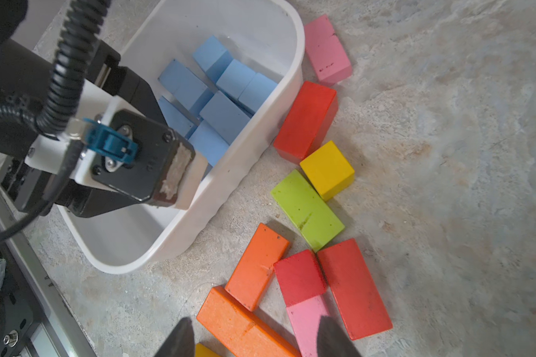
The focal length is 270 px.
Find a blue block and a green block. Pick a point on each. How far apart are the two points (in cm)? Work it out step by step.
Blue block: at (213, 57), depth ≈ 26.4 cm
Green block: at (315, 219), depth ≈ 21.1 cm
Difference across the image ≈ 16.9 cm
Depth difference = 26.4 - 21.1 = 5.3 cm
Total distance = sqrt(difference across the image^2 + depth difference^2) = sqrt(16.9^2 + 5.3^2) = 17.7 cm
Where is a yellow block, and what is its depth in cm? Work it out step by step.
Position in the image: (328, 170)
Edges: (311, 183), (345, 158)
Size in pixels = sqrt((345 - 311)^2 + (183 - 158)^2) = 42 px
Real size ≈ 3.1 cm
Distance = focal length * real size / size in pixels = 270 * 3.1 / 42 = 19.9 cm
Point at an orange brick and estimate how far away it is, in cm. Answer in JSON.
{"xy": [265, 352], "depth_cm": 20.1}
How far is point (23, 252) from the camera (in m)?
0.341
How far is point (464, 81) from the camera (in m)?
0.213
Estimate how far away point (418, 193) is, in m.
0.204
